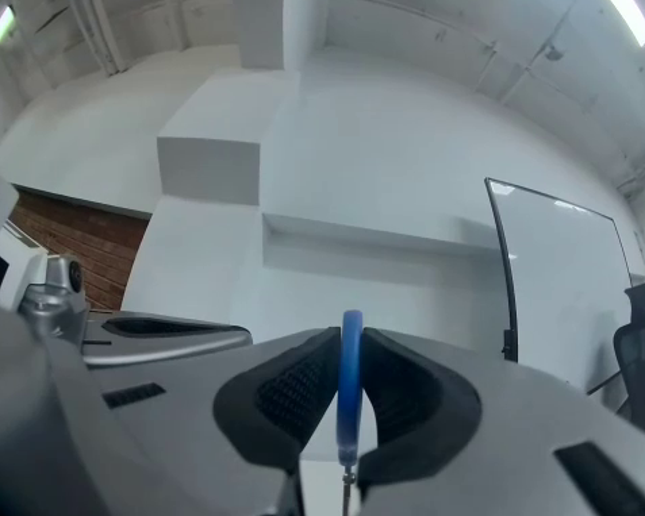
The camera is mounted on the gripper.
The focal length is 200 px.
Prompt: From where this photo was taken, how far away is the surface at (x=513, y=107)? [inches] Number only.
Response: 43.2

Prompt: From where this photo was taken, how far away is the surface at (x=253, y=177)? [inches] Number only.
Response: 23.7

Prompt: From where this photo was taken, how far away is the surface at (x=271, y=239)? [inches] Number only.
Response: 31.4

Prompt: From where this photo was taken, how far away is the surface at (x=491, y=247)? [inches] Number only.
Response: 26.5

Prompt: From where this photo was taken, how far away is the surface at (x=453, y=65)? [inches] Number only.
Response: 39.0

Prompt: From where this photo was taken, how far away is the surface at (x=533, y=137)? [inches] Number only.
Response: 40.0

